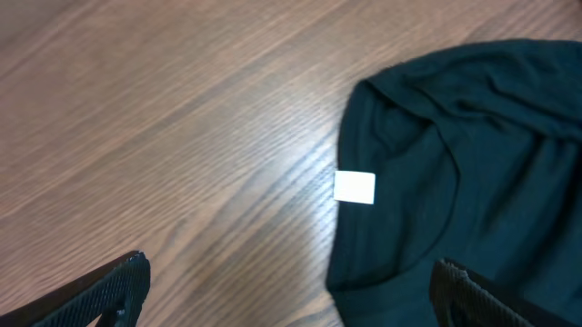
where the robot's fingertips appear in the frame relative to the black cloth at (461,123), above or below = below
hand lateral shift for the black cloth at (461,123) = 0.156 m right
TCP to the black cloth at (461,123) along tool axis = 0.189 m
